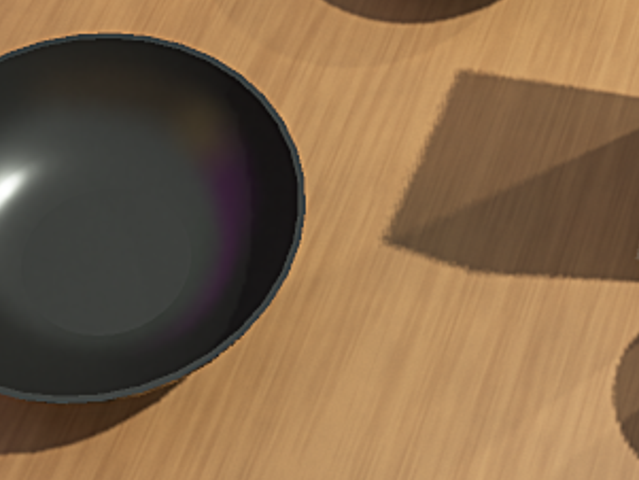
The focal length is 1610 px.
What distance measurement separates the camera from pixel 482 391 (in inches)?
27.39

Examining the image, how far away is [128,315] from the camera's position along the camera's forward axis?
718 mm

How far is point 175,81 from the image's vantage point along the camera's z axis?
745 mm

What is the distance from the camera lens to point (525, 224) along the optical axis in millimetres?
738

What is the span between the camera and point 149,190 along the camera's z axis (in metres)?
0.751

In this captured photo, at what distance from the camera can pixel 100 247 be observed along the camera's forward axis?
2.418 ft

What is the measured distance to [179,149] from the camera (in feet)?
2.466

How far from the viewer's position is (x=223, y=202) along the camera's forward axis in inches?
29.07

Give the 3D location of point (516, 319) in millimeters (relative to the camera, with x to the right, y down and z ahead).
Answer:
(88, 35, 713)

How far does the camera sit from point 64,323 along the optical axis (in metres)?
0.718
